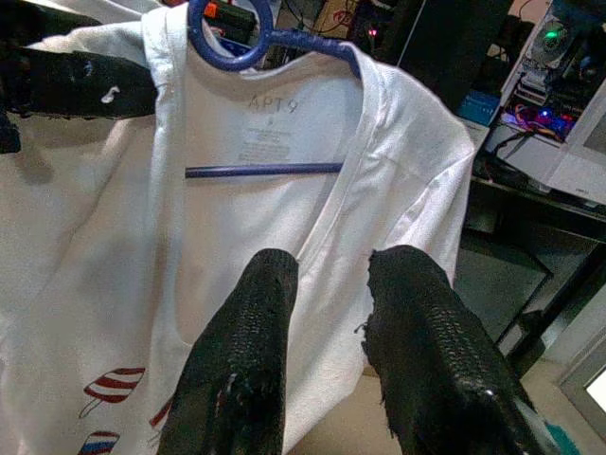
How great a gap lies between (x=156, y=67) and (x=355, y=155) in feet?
0.467

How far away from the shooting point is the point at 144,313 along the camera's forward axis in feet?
0.889

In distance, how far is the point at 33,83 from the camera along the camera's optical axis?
6.70 inches

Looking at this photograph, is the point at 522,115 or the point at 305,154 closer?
the point at 305,154

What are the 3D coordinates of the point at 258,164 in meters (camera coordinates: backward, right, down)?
(-0.278, -0.034, -0.045)

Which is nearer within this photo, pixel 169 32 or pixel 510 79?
pixel 169 32

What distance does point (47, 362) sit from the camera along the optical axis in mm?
275

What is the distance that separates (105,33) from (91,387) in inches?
10.02

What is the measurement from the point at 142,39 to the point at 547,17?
3.458 ft

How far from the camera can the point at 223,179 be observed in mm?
273

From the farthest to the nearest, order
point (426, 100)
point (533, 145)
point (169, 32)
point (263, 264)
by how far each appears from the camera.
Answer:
point (533, 145) → point (426, 100) → point (169, 32) → point (263, 264)

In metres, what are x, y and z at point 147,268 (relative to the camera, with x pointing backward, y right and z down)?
(-0.255, -0.107, 0.029)

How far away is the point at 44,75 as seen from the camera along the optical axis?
17.1 cm

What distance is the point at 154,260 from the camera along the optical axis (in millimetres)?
252

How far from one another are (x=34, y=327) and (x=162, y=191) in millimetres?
139

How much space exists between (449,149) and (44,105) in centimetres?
26.7

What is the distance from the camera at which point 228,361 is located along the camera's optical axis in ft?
0.197

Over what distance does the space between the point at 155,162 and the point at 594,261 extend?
1.233 metres

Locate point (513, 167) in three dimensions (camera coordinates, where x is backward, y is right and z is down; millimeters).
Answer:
(-993, 549, -155)

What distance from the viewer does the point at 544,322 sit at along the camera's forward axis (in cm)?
116.4

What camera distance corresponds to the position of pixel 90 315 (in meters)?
0.271

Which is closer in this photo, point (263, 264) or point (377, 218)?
point (263, 264)

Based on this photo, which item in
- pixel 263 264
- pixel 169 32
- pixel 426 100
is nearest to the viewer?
pixel 263 264
